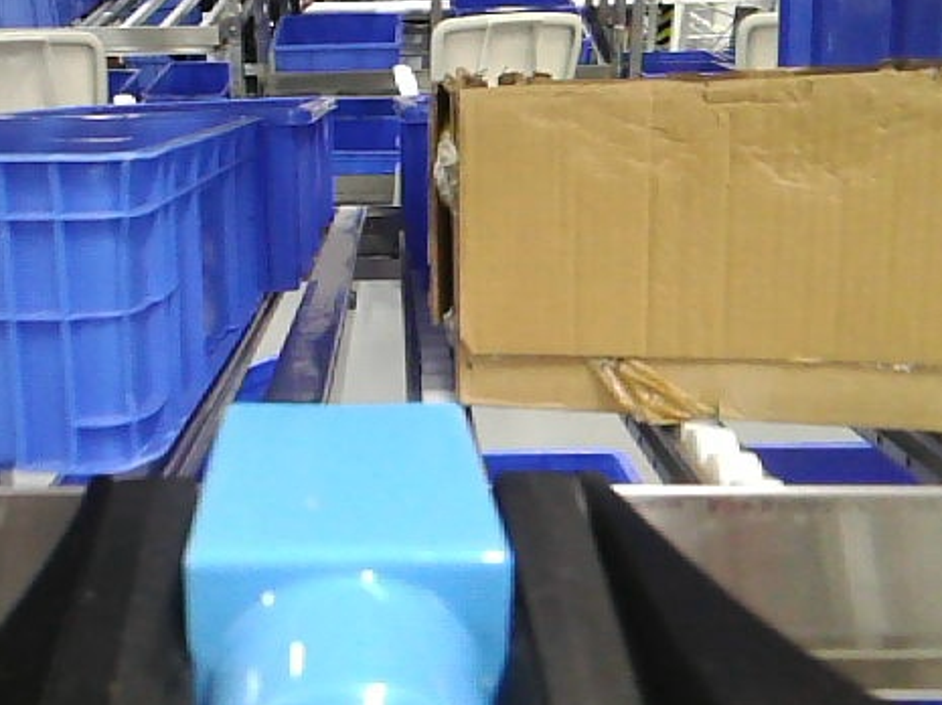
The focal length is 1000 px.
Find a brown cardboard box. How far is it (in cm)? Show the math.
Location: (705, 248)
Opposite edges: (710, 80), (710, 412)
Size in the image = 412 - 80 = 332 px
Actual size: about 18.0 cm
Distance from the camera = focal length * actual size / size in the image = 1000 * 18.0 / 332 = 54.2 cm
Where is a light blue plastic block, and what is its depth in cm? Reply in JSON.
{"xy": [345, 511], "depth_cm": 9.7}
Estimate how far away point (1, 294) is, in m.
0.474
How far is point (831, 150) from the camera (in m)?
0.519
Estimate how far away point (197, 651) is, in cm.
9.1
